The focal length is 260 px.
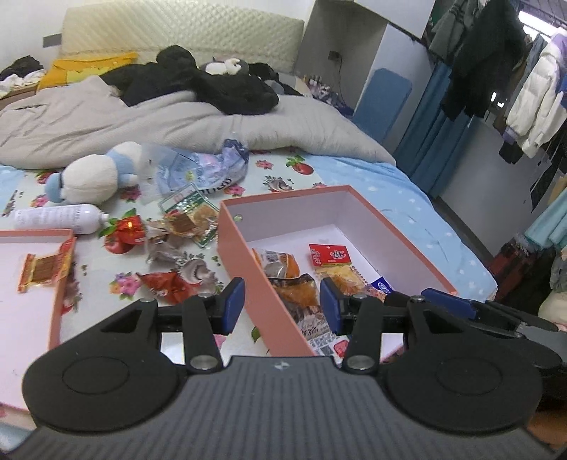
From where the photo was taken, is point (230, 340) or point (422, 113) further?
point (422, 113)

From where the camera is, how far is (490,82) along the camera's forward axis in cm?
97.4

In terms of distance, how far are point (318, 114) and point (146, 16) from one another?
1.428 m

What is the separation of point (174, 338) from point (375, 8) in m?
2.074

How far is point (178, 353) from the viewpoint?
33.2 centimetres

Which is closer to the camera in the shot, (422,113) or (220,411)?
(220,411)

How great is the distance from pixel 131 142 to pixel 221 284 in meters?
0.399

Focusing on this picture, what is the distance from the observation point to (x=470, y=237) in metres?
1.979

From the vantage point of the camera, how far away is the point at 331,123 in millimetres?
1016

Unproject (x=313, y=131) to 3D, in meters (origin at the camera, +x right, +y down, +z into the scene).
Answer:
(0.105, -0.325, 0.904)

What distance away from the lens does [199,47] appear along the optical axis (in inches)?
60.04

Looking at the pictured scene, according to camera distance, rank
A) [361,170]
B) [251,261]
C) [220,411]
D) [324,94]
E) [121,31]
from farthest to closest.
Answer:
[324,94]
[121,31]
[361,170]
[251,261]
[220,411]

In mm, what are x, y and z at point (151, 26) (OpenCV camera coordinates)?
(-902, -1342, 1268)

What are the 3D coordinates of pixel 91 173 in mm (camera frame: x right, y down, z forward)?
(-385, -99, 423)

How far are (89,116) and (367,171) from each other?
1.013 meters

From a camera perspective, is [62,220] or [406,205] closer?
[62,220]

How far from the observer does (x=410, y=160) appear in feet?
7.869

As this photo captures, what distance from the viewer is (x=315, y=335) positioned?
1.253 ft

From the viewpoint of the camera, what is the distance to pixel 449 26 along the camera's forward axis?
0.996m

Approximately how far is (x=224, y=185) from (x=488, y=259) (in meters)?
2.275

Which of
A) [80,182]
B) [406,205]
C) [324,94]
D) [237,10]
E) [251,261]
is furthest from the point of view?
[324,94]

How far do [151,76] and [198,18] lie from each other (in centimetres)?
100.7

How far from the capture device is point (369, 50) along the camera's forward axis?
166.2 centimetres
